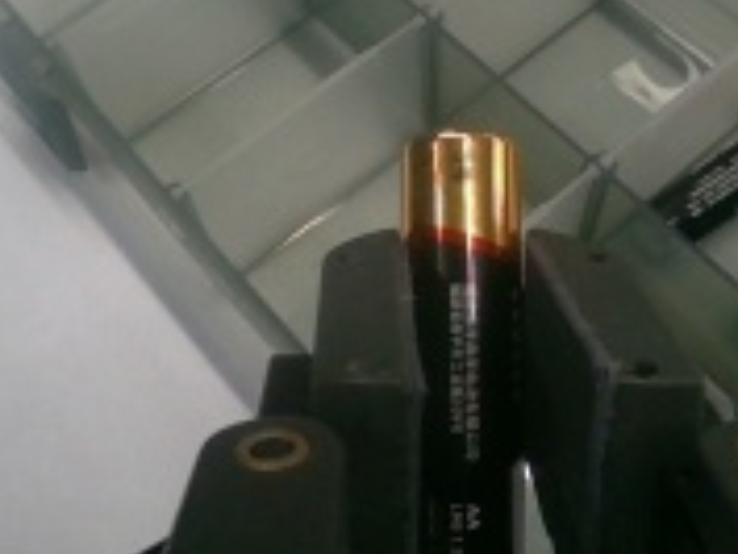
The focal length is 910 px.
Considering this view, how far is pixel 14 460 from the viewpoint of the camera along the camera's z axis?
19.7cm

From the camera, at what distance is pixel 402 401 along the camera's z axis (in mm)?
69

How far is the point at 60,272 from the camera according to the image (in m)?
0.21

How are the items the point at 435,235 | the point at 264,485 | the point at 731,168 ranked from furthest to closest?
1. the point at 731,168
2. the point at 435,235
3. the point at 264,485

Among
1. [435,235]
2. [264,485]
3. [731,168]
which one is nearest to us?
[264,485]

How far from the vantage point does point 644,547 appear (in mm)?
70

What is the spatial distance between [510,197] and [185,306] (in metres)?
0.13

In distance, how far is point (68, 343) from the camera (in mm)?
207

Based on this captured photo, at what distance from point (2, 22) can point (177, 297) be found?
0.07 m

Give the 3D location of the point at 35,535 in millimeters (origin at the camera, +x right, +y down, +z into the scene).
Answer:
(-70, 54, 190)

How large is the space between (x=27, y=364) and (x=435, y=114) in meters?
0.11

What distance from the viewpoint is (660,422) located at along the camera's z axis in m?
0.07

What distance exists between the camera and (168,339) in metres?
0.21

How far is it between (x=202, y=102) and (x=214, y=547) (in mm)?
186

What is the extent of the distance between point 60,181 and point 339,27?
7.9cm

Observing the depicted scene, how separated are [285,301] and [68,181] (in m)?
0.07

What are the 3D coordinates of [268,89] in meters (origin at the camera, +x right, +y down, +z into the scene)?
(-0.025, -0.048, 0.230)

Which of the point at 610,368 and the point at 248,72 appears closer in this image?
the point at 610,368

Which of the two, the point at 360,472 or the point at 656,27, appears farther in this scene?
the point at 656,27

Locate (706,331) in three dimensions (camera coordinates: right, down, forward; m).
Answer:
(0.064, 0.010, 0.172)

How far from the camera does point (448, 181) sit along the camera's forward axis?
9.3cm

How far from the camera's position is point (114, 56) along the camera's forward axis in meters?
0.20

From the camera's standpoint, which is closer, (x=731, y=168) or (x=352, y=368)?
(x=352, y=368)
